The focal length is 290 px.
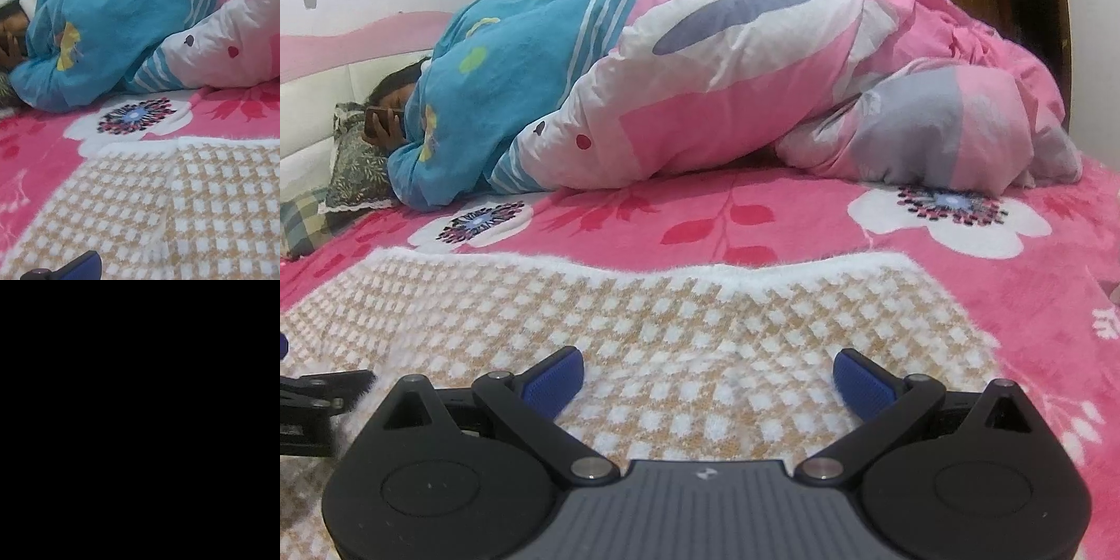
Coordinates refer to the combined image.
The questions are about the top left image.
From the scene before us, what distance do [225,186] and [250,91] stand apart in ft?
1.117

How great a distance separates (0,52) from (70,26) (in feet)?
0.866

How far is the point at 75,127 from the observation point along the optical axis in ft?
1.700

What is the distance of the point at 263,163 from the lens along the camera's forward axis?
184mm

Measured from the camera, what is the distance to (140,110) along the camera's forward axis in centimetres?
50.4

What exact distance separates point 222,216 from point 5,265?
14.5 cm

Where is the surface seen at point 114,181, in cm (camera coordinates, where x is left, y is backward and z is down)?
(2.0, -22.2, 3.1)

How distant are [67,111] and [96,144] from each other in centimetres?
19.5

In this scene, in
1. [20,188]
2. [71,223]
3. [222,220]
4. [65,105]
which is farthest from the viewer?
[65,105]

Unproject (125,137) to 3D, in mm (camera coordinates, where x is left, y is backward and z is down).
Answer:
(21, -434, -4)

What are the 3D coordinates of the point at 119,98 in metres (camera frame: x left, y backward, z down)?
(0.041, -0.579, -0.081)

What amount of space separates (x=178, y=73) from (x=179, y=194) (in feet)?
1.157

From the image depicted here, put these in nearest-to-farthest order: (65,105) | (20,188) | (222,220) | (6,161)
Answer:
(222,220)
(20,188)
(6,161)
(65,105)

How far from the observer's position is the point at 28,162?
447mm

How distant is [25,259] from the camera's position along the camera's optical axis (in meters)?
0.174

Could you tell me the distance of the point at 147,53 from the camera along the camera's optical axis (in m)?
0.535

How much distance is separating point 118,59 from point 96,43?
52mm

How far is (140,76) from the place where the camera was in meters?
0.534

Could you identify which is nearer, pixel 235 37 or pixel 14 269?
pixel 14 269

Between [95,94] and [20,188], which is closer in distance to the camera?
[20,188]

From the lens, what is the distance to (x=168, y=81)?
1.710ft

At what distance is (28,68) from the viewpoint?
62.5 centimetres
